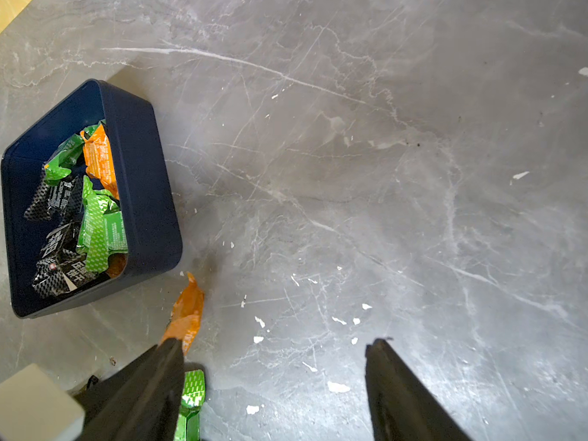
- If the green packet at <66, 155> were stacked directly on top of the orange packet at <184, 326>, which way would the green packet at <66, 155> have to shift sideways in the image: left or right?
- Right
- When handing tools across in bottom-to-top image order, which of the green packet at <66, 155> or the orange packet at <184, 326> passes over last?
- The green packet
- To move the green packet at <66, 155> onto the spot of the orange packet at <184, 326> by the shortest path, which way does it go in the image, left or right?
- Right
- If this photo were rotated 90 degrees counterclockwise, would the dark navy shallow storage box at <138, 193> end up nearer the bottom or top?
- Bottom
